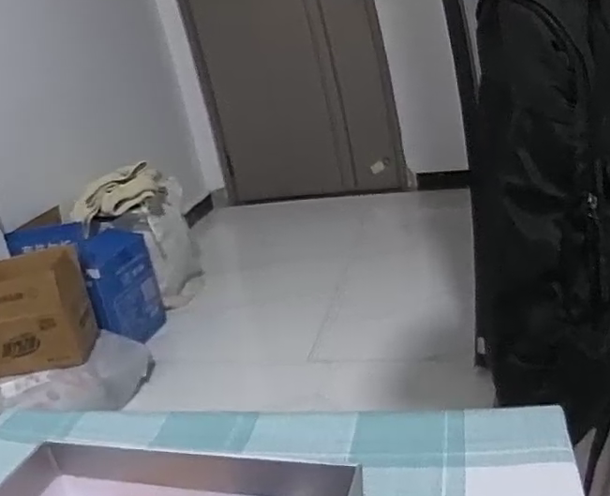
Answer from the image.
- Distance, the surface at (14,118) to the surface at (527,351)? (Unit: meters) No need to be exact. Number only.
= 1.42
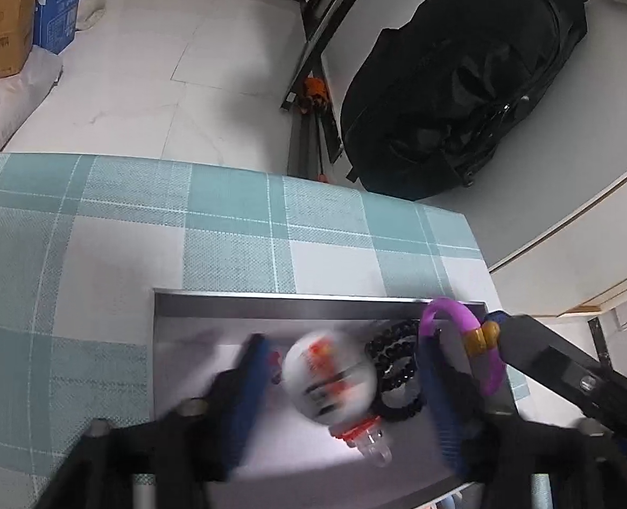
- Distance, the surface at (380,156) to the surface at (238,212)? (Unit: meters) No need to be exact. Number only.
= 0.32
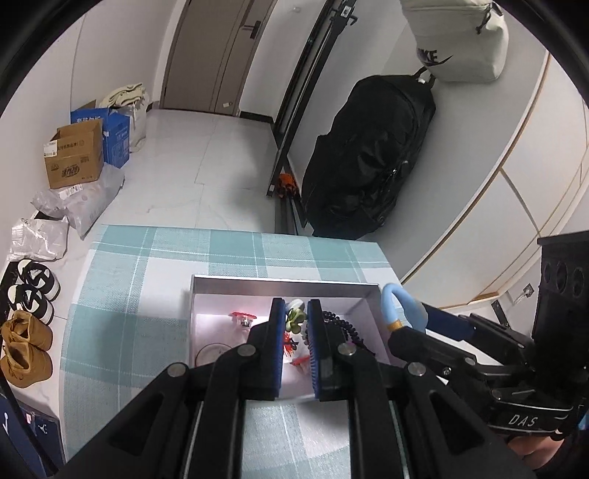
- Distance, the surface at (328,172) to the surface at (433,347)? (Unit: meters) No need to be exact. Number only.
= 0.48
